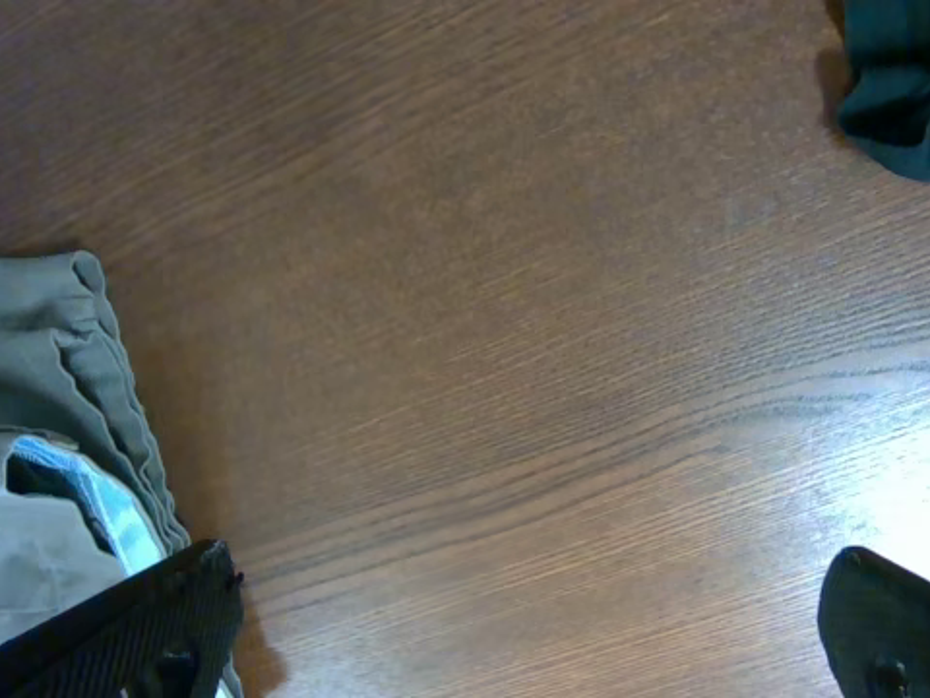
- Operator question: is the cloth @ (20, 351) on the right of the gripper?
(A) No
(B) Yes
- A
- Please say if the black garment @ (915, 115) is on the left or right of the tool.
(A) left
(B) right
- B
- How far forward, along the gripper's axis, is the cloth @ (20, 351) from the tips of the jaws?
(A) 18.4 centimeters
(B) 27.4 centimeters
(C) 12.4 centimeters
(D) 40.7 centimeters
- A
- From the tips of the fingers, how far forward along the approach axis is the black garment @ (915, 115)?
(A) 26.5 centimeters
(B) 10.6 centimeters
(C) 16.8 centimeters
- C
